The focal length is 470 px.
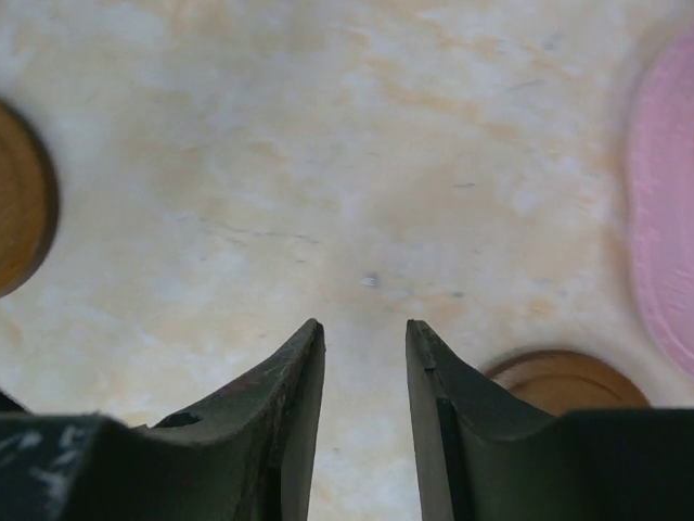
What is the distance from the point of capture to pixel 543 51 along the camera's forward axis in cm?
22.0

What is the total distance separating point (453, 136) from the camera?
0.226m

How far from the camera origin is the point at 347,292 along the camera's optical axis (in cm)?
23.4

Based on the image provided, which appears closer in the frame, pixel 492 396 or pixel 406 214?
pixel 492 396

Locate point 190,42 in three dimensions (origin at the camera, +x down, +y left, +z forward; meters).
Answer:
(-0.105, 0.075, 0.231)

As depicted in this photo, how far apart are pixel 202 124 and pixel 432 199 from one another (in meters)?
0.118

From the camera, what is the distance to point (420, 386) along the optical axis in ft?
0.328

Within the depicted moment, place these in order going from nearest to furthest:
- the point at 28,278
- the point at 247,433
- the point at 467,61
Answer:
1. the point at 247,433
2. the point at 467,61
3. the point at 28,278

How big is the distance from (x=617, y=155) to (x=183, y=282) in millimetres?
224

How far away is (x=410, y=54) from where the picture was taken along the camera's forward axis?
0.736 ft

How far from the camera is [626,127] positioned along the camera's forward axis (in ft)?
0.722

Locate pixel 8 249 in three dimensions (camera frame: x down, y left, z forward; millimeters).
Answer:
(-5, 161, 234)

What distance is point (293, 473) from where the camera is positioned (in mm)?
85

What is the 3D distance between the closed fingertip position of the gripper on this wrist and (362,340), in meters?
0.089

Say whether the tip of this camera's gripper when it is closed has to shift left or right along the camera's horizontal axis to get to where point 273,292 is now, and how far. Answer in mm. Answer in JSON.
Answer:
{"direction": "left", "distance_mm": 43}

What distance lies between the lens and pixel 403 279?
232mm

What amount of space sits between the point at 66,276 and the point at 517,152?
23.2 cm

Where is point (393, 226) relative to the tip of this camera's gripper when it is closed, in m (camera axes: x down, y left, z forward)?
(-0.038, -0.016, 0.082)

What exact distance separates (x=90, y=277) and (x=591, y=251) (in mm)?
250

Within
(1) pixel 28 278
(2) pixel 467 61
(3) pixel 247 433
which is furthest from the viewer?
(1) pixel 28 278

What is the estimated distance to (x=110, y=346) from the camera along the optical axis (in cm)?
24.4

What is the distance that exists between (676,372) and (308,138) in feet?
0.723

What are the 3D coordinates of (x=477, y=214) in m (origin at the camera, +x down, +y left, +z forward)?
(-0.023, -0.065, 0.228)

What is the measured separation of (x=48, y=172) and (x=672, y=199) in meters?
0.301

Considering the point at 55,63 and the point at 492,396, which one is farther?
the point at 55,63

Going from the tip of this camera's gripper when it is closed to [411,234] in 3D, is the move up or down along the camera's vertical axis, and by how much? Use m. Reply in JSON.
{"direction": "up", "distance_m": 0.034}
